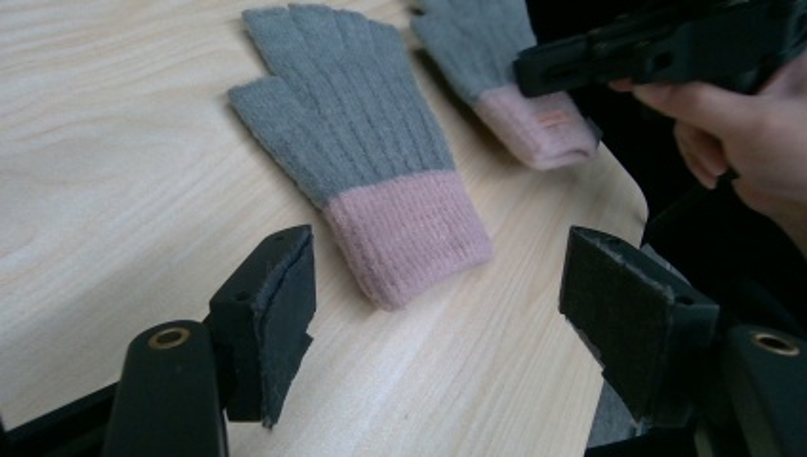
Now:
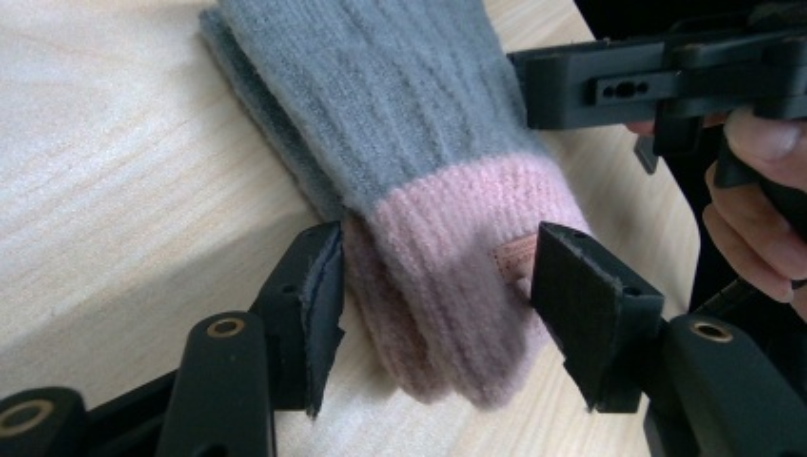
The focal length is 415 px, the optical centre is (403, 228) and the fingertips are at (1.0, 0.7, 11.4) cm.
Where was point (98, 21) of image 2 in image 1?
[174, 107]
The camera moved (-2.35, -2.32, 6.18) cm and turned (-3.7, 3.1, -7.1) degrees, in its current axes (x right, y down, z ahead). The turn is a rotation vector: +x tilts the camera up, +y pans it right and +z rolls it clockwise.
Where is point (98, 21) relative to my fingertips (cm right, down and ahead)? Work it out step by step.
In image 1: (174, 107)
Lens distortion: small
With the camera's turn undone = (174, 107) rotated by (3.7, -3.1, 7.1) degrees = (157, 42)
Shift in x = 157 - 98 = 59 px
Pixels from centre = 157 - 403 = -246 px
Depth = (focal length × move right - pixels from centre × move ahead) / shift = (415 × (-2.35) - (-246) × 6.18) / 59 = (-975.25 - (-1520.28)) / 59 = 545.03 / 59 = 9.2 cm
Right of the camera = (x - centre x) × depth / focal length = (98 - 403) × 9.2 / 415 = -6.8 cm
Down from the camera = (y - centre y) × depth / focal length = (21 - 228) × 9.2 / 415 = -4.6 cm
From the fingertips = (right, down, depth) - fingertips = (-6.8, -4.6, 9.2) - (1.0, 0.7, 11.4) = (-7.8, -5.3, -2.2) cm
Between the fingers? no
